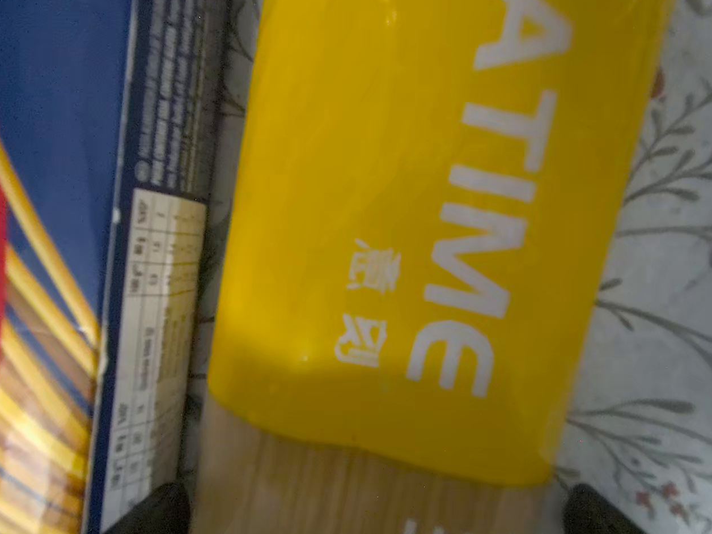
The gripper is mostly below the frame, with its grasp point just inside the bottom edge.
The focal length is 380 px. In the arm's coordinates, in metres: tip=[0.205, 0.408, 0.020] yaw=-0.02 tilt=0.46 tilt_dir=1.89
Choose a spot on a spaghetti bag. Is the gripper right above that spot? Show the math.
Spaghetti bag: pixel (448, 100)
Spot straight below the gripper: (373, 506)
Gap right in the image ≈ 0.016 m
Gap up in the image ≈ 0.082 m
Image right, in the arm's axes = (cos(yaw), sin(yaw)) = (cos(-0.02), sin(-0.02)) = (1.000, -0.020)
Image up, in the arm's axes = (-sin(yaw), cos(yaw)) = (0.020, 1.000)
Move = gap right × image right + gap up × image up = 0.016 × (1.000, -0.020) + 0.082 × (0.020, 1.000) = (0.018, 0.082) m
Target = tip + move = (0.205, 0.408) + (0.018, 0.082) = (0.223, 0.490) m
Length of the move = √(0.018² + 0.082²) = 0.084 m
Lined up (within 0.02 m)? 0.084 ≥ 0.02, so no
